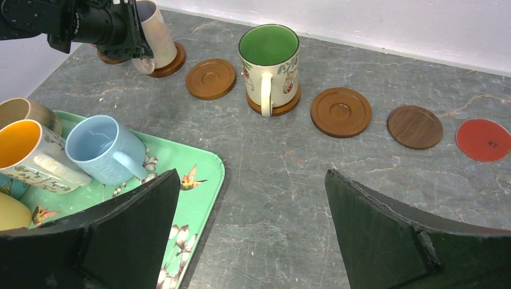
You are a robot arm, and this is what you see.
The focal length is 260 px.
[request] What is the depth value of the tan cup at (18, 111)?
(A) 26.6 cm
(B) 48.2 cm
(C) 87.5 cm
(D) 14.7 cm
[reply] (B)
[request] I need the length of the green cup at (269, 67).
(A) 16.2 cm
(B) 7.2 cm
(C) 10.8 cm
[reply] (A)
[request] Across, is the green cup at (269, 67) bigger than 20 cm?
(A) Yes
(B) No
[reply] (B)
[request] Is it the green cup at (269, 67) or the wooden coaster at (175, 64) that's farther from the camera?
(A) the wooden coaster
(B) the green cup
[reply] (A)
